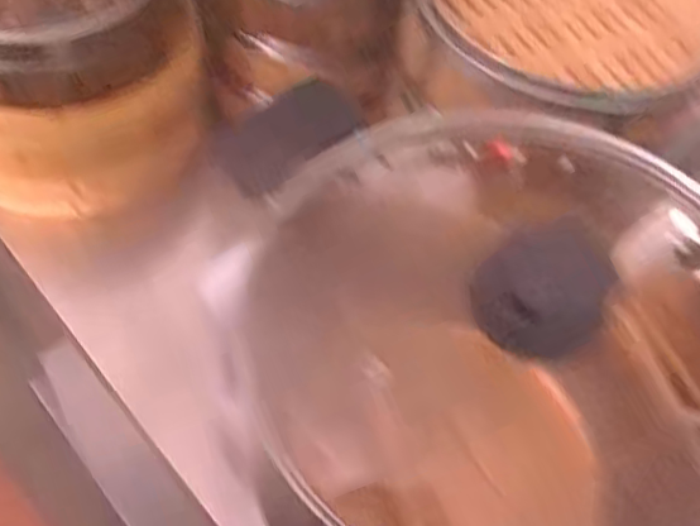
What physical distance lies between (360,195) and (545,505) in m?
0.247

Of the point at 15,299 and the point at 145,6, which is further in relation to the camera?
the point at 15,299

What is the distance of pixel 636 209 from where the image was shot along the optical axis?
58.2 centimetres

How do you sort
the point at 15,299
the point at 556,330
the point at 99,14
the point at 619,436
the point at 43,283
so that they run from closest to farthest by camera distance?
the point at 556,330
the point at 619,436
the point at 99,14
the point at 43,283
the point at 15,299

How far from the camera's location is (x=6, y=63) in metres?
0.582

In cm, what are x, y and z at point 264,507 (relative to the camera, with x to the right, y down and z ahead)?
(-6.5, 18.5, 53.1)

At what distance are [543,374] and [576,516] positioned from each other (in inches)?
3.81

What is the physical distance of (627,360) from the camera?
19.40 inches

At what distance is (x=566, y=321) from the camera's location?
0.334 metres

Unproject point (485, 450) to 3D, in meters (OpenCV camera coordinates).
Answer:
(0.094, 0.133, 0.517)

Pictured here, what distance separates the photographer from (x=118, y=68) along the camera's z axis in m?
0.627

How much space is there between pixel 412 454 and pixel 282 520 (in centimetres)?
10.9

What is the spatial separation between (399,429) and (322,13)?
1.198 ft

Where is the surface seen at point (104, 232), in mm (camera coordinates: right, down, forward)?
(-254, -32, 728)

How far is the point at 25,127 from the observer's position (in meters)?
0.596

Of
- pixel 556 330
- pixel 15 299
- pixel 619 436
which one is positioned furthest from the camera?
pixel 15 299

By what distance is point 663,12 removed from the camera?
0.595 m

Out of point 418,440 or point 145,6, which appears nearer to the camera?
point 418,440

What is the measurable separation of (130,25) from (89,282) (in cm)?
25.9

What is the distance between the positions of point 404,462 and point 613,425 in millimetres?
142

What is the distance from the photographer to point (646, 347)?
499 mm

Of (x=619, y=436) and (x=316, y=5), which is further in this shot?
(x=316, y=5)

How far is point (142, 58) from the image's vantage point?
63.0cm
